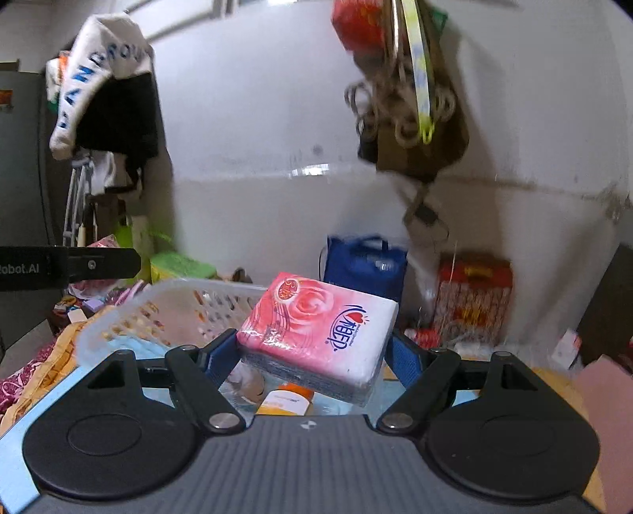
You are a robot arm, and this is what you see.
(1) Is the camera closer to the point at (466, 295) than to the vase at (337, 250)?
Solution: I can't tell, because I don't see any vase.
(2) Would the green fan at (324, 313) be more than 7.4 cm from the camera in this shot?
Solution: I don't see any green fan in this image.
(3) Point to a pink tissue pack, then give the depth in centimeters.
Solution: (321, 332), 12.3 cm
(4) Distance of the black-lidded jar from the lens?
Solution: The camera can't see the black-lidded jar from here.
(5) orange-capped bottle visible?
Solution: yes
